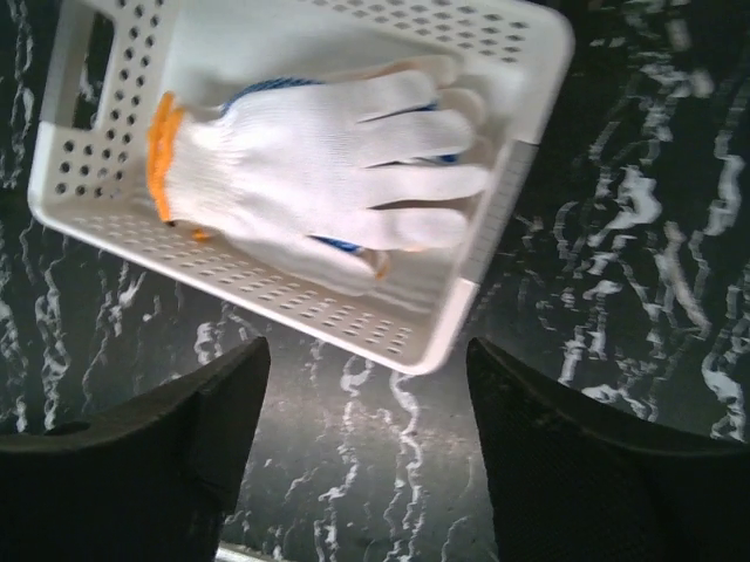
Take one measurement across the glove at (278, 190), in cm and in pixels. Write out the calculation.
True span ~ 21.0 cm
Endpoints: (158, 208), (469, 164)
Apparent span = sqrt((469 - 158)**2 + (208 - 164)**2) = 314 px
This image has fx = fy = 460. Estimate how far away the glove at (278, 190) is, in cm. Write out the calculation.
Depth = focal length * true span / apparent span = 460 * 21.0 / 314 = 30.8 cm
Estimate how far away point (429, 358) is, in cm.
26.5
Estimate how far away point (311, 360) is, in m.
0.373
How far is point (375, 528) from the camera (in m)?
0.383
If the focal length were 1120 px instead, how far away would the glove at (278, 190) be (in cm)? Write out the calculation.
Depth = focal length * true span / apparent span = 1120 * 21.0 / 314 = 74.9 cm
